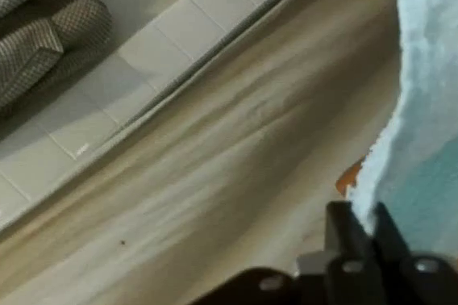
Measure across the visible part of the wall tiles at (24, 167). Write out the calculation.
True span ~ 14.1 cm
Edge pixels: (3, 139), (46, 195)
Apparent span = sqrt((46 - 3)**2 + (195 - 139)**2) = 71 px
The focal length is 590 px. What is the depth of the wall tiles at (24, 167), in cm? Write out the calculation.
Distance = focal length * true span / apparent span = 590 * 14.1 / 71 = 117.2 cm
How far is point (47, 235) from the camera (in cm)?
105.0
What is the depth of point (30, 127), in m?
1.159
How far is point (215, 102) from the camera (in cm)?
118.9
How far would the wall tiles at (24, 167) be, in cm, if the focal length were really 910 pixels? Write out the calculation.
Distance = focal length * true span / apparent span = 910 * 14.1 / 71 = 180.7 cm
